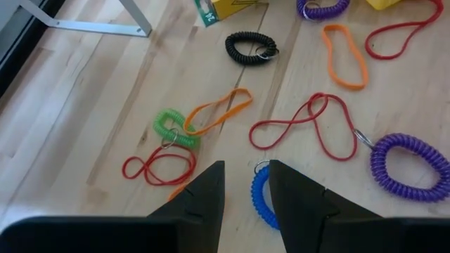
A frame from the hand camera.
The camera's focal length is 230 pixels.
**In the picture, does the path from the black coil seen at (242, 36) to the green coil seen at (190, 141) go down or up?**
down

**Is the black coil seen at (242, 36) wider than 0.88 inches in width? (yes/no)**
Yes.

